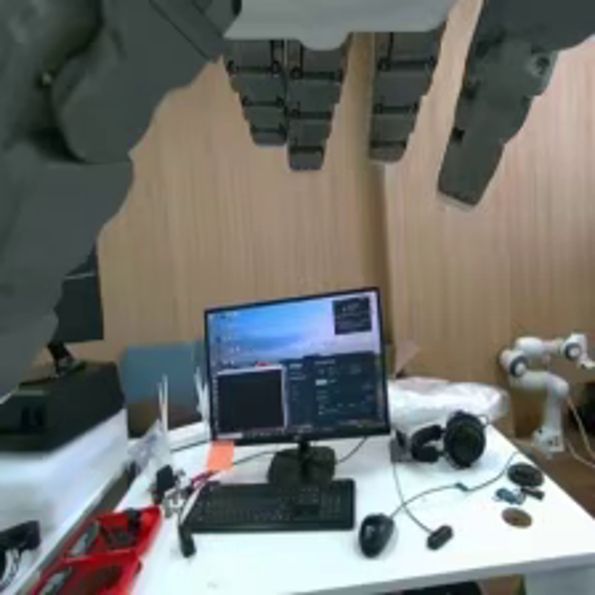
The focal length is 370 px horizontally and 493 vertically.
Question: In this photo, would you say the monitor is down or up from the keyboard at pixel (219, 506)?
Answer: up

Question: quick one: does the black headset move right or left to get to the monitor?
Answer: left

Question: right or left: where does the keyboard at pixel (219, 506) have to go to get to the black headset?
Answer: right

